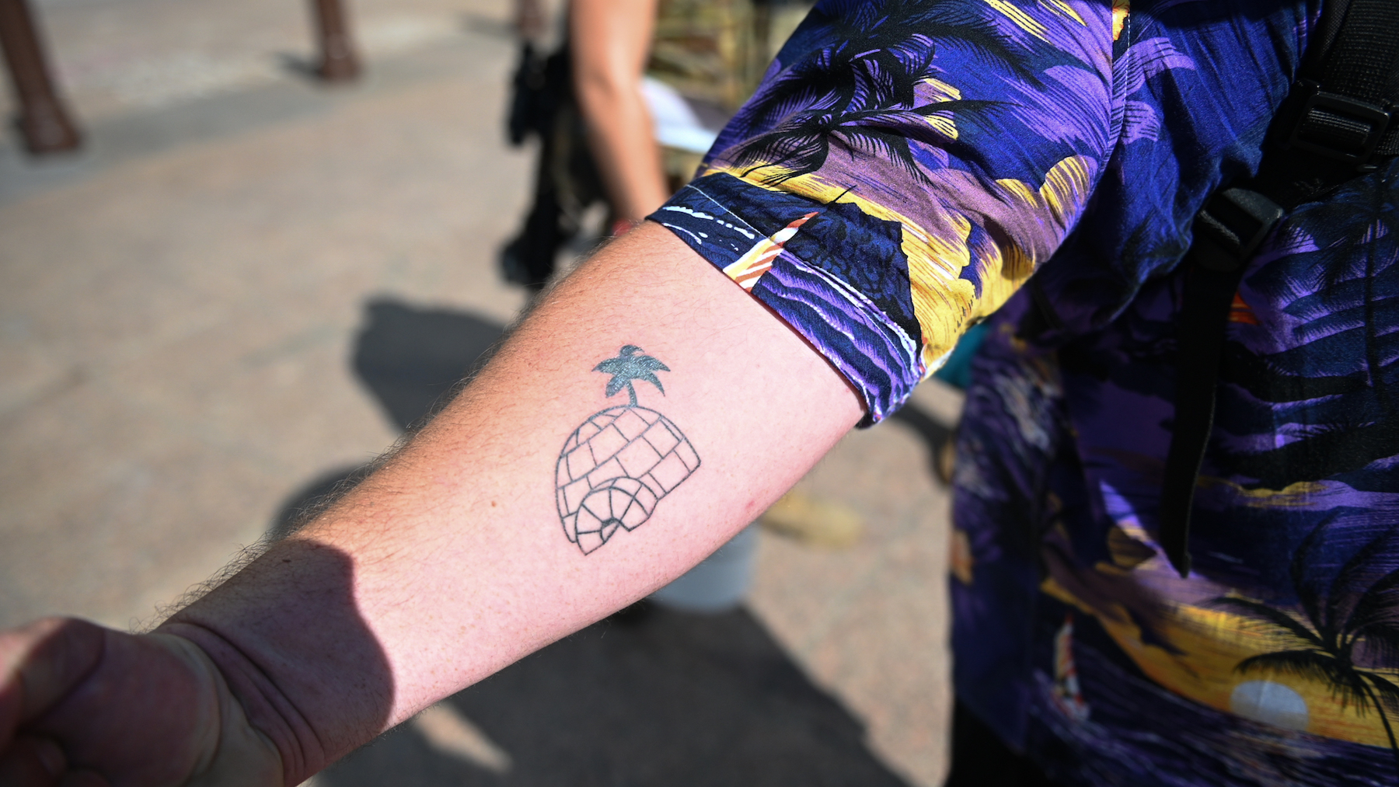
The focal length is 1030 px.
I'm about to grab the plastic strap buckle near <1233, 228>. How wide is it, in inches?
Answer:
1.3 inches.
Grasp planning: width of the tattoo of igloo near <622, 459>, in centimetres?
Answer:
5.2 centimetres.
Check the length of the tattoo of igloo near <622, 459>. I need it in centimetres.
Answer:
8.8 centimetres.
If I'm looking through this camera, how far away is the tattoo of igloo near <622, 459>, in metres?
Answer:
0.441 metres.
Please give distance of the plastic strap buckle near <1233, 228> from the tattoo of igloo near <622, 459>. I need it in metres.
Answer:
0.318 metres.
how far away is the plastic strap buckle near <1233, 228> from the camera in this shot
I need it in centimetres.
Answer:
50.3 centimetres.
